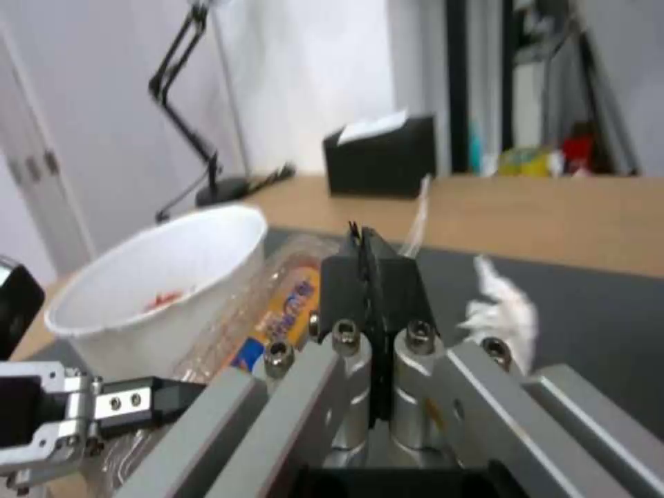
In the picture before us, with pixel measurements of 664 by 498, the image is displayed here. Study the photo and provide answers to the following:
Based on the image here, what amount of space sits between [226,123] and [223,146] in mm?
68

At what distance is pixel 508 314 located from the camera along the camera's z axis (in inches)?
11.51

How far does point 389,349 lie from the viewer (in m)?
0.10

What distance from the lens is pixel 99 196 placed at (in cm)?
101.1

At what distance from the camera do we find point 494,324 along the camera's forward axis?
0.30 metres

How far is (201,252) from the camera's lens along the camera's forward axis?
49.0 cm

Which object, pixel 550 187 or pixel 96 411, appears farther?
pixel 550 187

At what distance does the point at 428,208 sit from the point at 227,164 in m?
0.73

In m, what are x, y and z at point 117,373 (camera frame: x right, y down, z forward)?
(-0.214, 0.095, 0.330)

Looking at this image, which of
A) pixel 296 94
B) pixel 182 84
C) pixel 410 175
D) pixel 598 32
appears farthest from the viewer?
pixel 598 32

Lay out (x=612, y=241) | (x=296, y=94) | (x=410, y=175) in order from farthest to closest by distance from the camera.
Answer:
1. (x=296, y=94)
2. (x=410, y=175)
3. (x=612, y=241)

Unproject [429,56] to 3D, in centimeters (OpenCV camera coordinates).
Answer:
(24.5, -36.3, 85.0)

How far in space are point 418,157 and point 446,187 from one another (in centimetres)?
6.9

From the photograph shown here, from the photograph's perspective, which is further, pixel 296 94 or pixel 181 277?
pixel 296 94

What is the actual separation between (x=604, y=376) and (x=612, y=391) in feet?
0.04

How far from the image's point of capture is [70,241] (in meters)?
0.94

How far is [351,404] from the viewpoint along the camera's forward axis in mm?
89

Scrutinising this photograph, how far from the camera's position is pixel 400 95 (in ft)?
2.50

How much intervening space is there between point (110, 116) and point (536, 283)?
3.833ft

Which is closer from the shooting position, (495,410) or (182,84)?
(495,410)

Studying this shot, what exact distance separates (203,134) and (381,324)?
1.14m

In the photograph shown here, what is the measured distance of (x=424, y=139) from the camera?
0.66 meters

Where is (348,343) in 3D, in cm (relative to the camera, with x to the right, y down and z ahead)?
(0.4, 2.0, 9.0)
